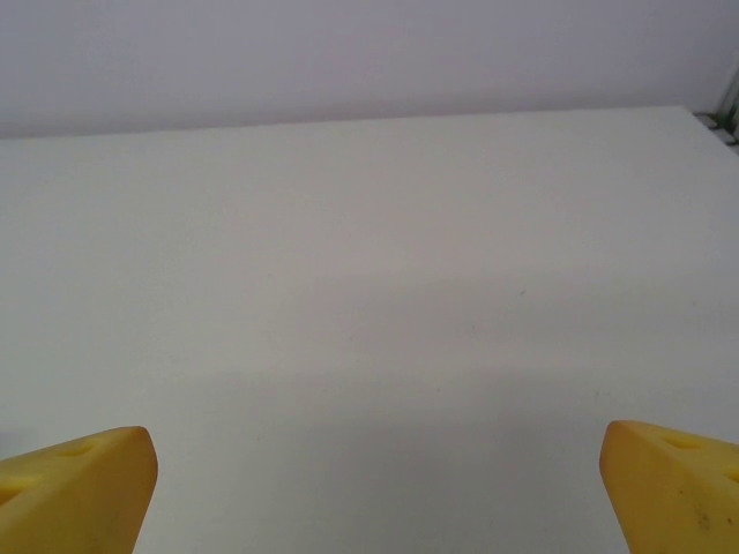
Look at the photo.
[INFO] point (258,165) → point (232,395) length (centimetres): 21
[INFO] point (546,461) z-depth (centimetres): 18
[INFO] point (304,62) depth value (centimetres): 40
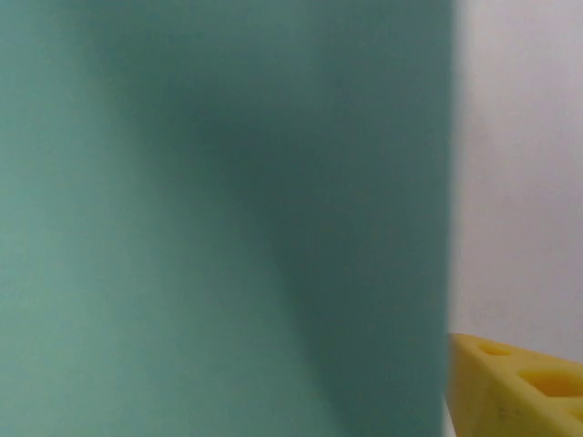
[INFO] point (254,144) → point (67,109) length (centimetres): 6
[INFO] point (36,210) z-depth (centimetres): 11
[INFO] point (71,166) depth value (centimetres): 11
